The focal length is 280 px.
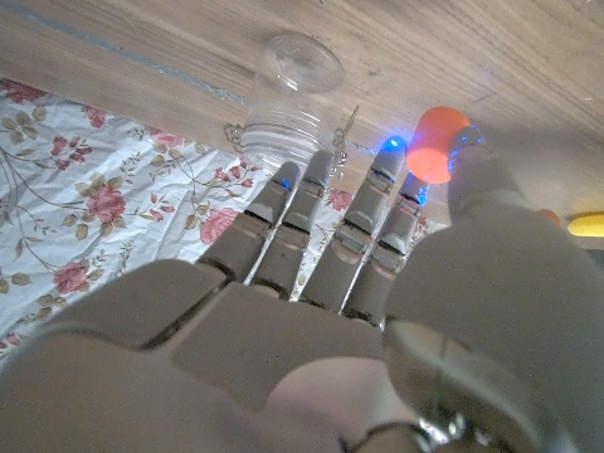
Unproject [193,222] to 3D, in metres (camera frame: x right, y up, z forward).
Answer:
(-0.206, 0.007, 0.589)

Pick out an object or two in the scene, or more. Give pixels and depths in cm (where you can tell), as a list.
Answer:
- clear glass jar (282, 101)
- small orange cap (437, 142): 11.4 cm

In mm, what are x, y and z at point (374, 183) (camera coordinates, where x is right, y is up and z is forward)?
(34, 19, 128)

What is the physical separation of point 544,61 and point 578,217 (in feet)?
1.373

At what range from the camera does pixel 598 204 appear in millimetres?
356

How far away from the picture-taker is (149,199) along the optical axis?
1.871 feet

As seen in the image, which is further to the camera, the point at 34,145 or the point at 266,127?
the point at 34,145

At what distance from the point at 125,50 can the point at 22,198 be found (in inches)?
14.11

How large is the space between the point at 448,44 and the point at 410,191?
124 millimetres

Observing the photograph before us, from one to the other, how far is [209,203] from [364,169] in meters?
0.316

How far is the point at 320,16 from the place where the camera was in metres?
0.199

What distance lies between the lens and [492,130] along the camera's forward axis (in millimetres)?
262

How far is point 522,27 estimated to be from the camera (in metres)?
0.154

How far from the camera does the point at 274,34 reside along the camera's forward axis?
0.230 metres

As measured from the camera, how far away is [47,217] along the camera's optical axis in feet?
1.762

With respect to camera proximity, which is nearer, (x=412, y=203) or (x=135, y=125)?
(x=412, y=203)

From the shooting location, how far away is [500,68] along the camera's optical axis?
7.39 inches

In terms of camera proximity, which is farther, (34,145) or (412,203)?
(34,145)
